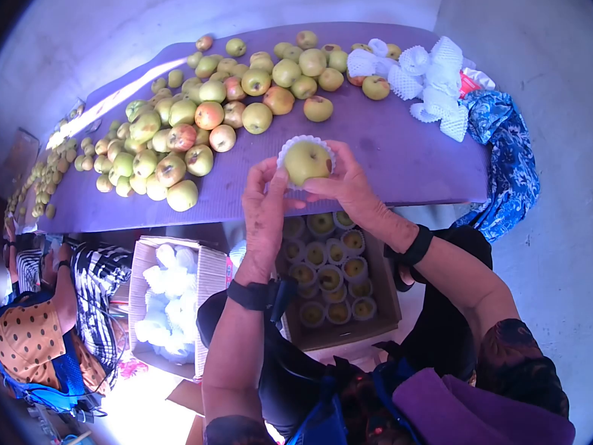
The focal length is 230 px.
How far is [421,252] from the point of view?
28.2 cm

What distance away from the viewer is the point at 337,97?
0.487m

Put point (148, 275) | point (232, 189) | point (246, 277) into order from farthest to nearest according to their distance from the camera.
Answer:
point (148, 275), point (232, 189), point (246, 277)

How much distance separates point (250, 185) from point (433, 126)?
43.2 cm

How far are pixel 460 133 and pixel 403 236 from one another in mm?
330

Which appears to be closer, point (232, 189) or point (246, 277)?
point (246, 277)

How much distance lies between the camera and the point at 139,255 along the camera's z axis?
65.3 cm

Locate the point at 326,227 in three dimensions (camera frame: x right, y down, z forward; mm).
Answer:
(93, 14, 724)

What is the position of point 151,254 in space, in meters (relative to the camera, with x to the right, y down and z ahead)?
(-0.523, 0.114, 0.715)

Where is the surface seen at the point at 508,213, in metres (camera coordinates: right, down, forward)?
(0.484, -0.019, 0.367)

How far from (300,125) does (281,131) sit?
0.045 metres

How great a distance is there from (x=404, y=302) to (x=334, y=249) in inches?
13.14

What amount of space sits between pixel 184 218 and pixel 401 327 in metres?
0.754

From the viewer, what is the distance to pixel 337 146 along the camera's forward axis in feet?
1.052

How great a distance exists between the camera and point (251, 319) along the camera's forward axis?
0.922 ft

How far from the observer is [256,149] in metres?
0.476

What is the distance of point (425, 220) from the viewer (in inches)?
31.43

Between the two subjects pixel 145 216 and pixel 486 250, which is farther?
pixel 145 216

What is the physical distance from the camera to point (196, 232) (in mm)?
826

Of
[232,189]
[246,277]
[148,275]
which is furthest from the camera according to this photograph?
[148,275]

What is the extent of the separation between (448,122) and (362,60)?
23.9 cm

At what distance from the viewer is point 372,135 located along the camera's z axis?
0.447 m

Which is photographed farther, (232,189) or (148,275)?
(148,275)
